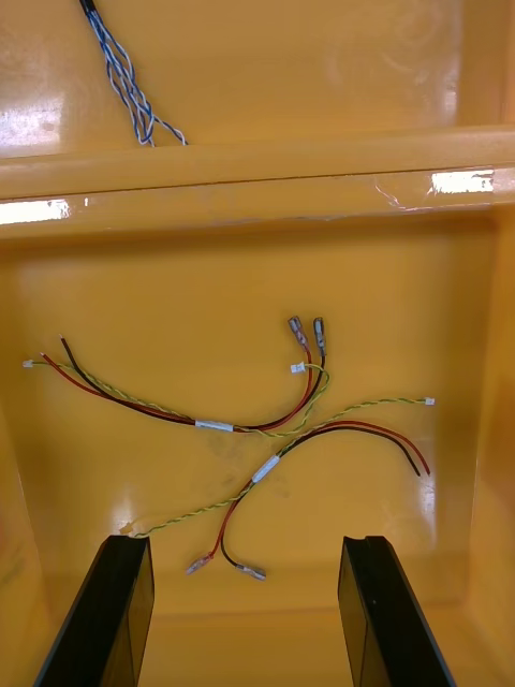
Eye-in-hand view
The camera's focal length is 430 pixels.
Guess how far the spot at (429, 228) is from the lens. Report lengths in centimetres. about 24 centimetres
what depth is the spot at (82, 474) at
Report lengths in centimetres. about 28 centimetres
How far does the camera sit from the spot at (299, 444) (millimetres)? about 270 millimetres
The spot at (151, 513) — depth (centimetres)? about 28 centimetres
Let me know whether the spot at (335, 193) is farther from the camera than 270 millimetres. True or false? false
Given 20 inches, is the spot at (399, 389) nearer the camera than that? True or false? true
